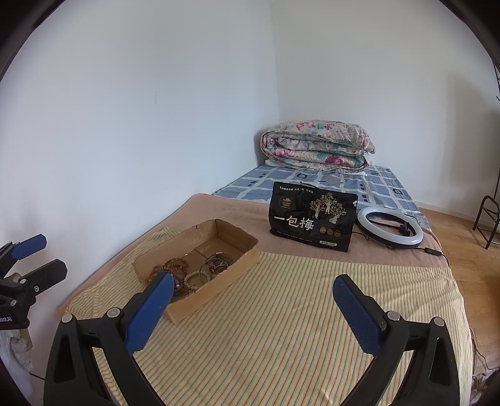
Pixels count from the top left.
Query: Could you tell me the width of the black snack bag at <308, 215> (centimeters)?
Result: 15.2 centimeters
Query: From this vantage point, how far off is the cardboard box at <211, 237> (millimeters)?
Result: 532 millimeters
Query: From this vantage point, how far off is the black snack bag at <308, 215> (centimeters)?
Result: 49.6 centimeters
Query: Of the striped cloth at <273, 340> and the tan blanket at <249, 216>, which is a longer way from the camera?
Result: The tan blanket
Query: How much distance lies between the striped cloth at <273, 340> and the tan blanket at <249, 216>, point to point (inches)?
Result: 17.3 inches
